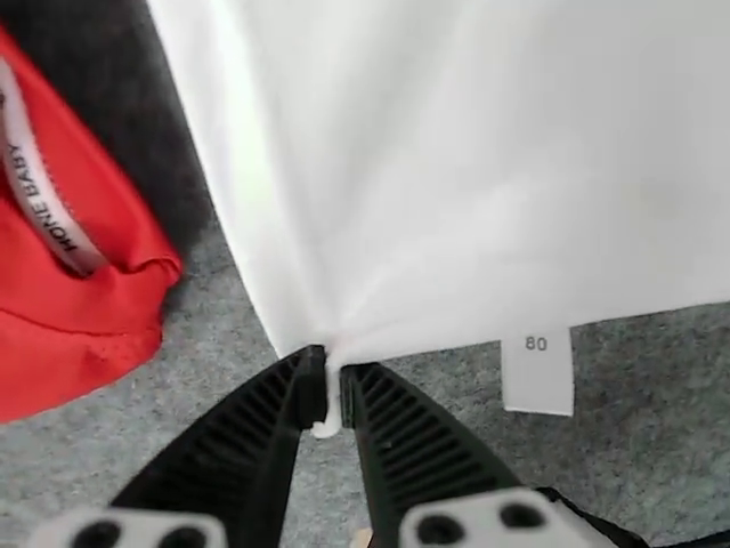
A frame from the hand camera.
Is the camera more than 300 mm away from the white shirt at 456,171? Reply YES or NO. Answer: NO
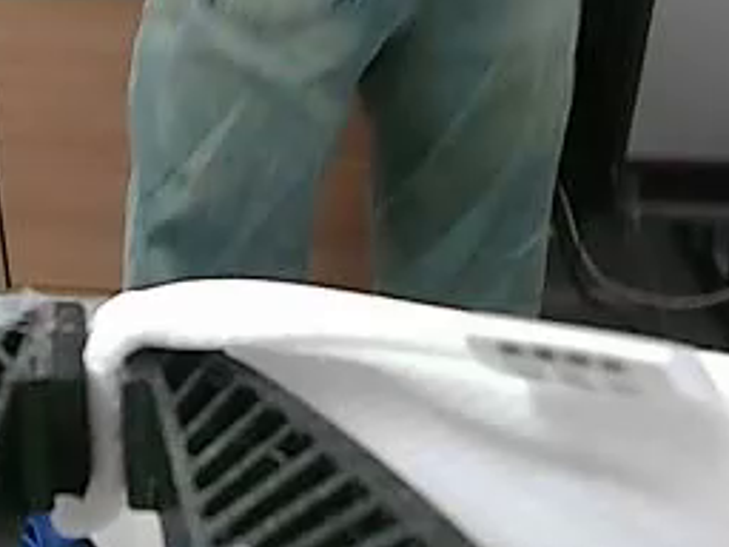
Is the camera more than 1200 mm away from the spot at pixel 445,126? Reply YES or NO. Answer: NO
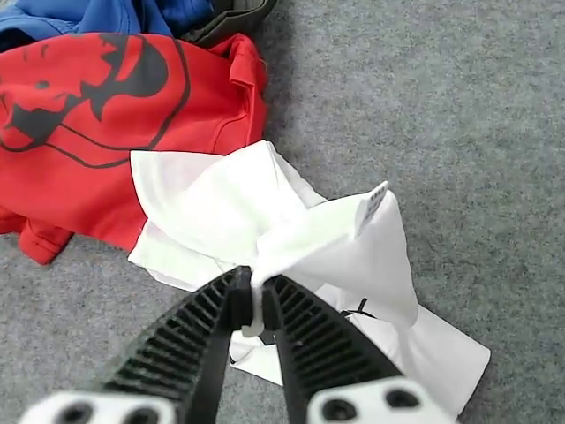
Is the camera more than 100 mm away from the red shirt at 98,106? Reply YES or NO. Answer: YES
